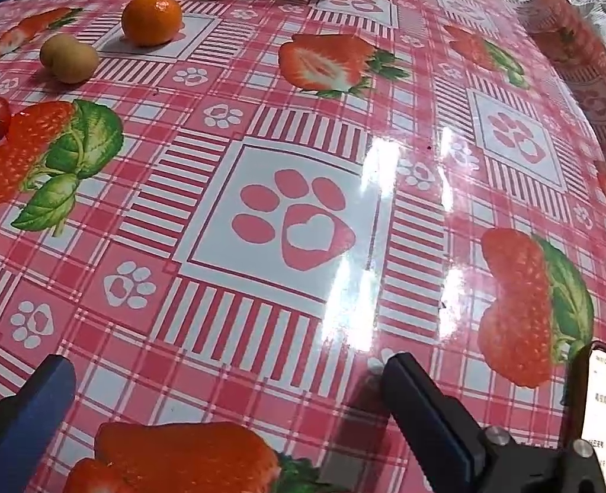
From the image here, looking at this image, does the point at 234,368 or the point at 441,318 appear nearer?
the point at 234,368

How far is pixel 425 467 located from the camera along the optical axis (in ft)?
0.264

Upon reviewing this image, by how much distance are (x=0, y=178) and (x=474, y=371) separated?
0.735ft

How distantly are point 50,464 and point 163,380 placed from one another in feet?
0.165

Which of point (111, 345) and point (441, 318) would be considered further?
point (441, 318)

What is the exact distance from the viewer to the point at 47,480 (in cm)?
7.7

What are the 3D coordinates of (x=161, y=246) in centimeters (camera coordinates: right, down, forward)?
(-5.1, 0.0, 12.6)

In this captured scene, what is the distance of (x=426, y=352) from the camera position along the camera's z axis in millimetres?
123

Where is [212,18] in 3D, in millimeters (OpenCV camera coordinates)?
(-56, -165, 219)

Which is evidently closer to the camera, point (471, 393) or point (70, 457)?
point (70, 457)

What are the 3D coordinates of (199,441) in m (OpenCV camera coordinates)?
(-0.029, 0.059, 0.095)

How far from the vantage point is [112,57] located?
0.183 meters

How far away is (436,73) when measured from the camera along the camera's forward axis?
8.77 inches

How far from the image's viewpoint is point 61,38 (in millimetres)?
158

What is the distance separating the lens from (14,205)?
122 mm

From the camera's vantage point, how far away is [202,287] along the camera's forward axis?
121 millimetres

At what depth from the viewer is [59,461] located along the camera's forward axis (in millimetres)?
81

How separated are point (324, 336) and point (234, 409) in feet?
0.124

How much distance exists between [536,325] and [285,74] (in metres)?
0.181

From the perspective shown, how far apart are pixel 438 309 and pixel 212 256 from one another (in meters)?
0.088

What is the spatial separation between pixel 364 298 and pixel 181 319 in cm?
6.4
